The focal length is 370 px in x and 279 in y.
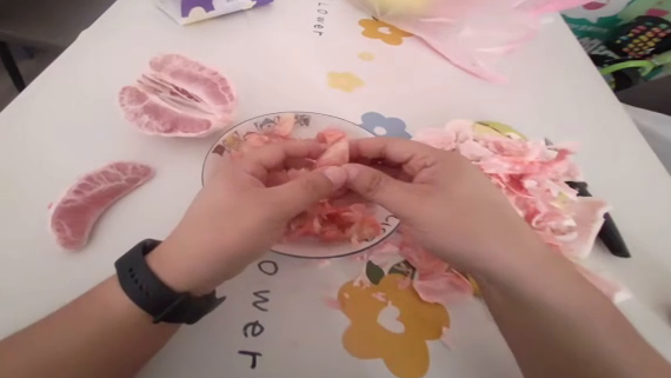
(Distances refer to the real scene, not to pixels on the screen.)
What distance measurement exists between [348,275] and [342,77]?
13.20 inches

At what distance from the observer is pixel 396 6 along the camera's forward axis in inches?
20.86

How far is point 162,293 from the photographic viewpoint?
0.702 feet

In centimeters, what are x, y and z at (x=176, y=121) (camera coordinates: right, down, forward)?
(-16.2, -8.9, 34.4)

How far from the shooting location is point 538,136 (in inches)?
20.56

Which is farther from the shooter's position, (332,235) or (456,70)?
(456,70)

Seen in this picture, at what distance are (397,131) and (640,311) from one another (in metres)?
0.315

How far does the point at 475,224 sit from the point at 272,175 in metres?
0.133

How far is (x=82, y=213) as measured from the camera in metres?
0.304

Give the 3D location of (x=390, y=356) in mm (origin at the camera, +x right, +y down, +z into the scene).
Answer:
(39, 168, 337)

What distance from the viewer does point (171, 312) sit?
0.216m

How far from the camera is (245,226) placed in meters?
0.215

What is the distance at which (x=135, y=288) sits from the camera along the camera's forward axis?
0.698 feet

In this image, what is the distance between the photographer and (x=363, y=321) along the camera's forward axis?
1.131 feet

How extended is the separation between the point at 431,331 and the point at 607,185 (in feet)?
1.062

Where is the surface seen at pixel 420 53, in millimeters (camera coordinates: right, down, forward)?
(137, -287, 564)

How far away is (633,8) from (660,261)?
1.435 meters

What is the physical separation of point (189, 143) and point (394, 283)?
0.874ft

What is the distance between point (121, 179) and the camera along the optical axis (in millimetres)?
328
